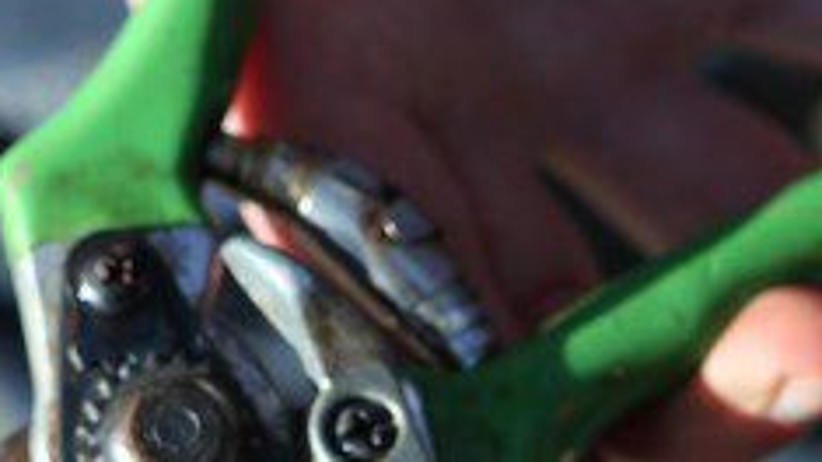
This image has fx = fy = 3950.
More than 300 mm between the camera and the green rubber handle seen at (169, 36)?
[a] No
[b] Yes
b
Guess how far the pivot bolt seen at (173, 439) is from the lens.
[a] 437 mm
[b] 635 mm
a
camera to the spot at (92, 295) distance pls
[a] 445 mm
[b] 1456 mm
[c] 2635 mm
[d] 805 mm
a
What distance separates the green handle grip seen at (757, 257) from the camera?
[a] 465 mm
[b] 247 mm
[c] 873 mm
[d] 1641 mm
a
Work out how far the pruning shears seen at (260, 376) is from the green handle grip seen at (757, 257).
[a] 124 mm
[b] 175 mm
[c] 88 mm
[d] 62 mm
d
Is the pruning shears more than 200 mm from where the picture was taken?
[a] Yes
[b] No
a
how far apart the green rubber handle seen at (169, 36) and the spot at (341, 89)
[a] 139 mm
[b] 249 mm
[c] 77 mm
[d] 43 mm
d
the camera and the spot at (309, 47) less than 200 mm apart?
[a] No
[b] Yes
a
